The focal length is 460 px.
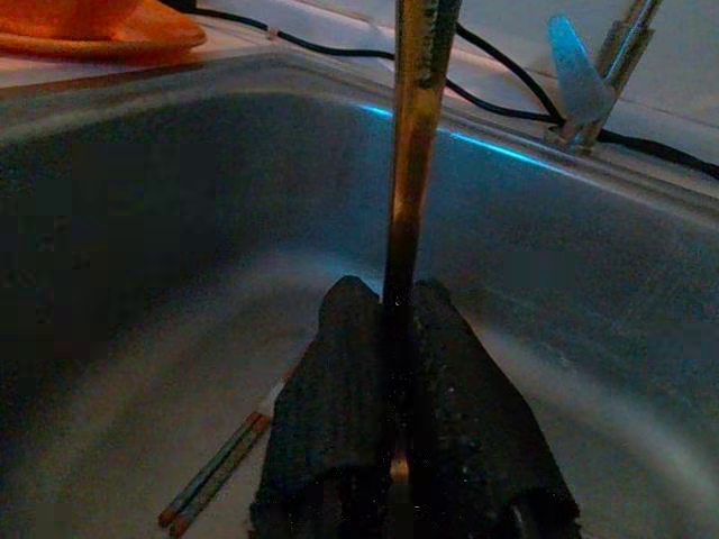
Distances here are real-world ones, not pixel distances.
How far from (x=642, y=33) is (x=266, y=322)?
34.1cm

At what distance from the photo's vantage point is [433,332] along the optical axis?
7.4 cm

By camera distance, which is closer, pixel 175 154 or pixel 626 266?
pixel 175 154

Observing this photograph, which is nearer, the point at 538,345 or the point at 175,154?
the point at 175,154

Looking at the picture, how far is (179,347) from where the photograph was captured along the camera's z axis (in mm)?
313

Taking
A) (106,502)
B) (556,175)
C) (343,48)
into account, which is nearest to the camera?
(106,502)

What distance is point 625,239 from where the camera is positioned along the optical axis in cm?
31.8

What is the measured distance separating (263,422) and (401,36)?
0.281 meters

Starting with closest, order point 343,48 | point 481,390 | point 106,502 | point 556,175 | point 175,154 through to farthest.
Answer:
point 481,390 < point 106,502 < point 175,154 < point 556,175 < point 343,48

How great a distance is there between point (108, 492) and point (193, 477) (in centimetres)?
4.5

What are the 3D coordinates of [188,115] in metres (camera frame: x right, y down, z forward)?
(-0.107, -0.094, 0.280)

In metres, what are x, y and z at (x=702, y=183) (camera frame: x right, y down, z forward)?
(0.265, -0.063, 0.344)

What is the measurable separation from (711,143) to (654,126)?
0.044 metres

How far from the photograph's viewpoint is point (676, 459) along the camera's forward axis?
329 millimetres

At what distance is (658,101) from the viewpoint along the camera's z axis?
0.364 m

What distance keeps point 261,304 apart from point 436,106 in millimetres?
318

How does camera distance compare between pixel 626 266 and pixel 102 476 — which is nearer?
pixel 102 476

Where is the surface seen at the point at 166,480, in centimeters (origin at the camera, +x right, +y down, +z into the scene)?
(-11.2, 12.5, 26.0)

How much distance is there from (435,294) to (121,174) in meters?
0.227

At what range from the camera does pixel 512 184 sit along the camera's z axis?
1.095ft

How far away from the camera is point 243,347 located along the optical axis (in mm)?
339

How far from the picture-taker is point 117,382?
0.281 metres

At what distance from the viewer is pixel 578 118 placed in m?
0.314
